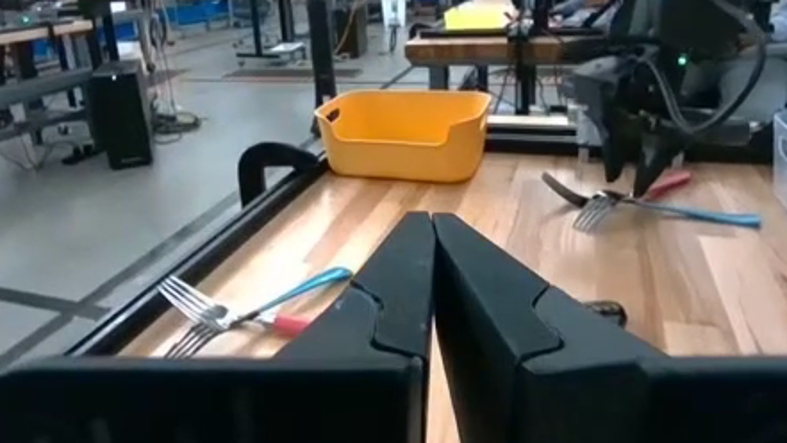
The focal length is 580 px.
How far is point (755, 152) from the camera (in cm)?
67.8
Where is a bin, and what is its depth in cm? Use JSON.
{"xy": [411, 150], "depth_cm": 66.9}
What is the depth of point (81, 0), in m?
4.042
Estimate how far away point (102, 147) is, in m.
3.562
